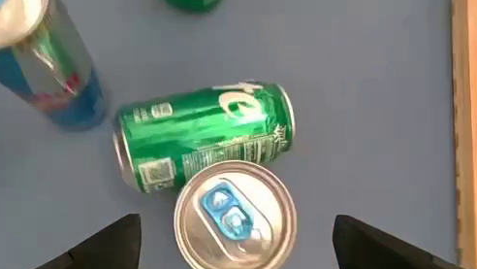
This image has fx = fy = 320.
<question>Determine if the end effector, advanced 5cm along its pointing direction, would still be short of the blue-and-silver can @ 15,34. Yes or no?</question>
<answer>no</answer>
<question>Check whether the end effector's approach axis comes within 5cm of the blue-and-silver can @ 15,34. Yes or no?</question>
<answer>no</answer>
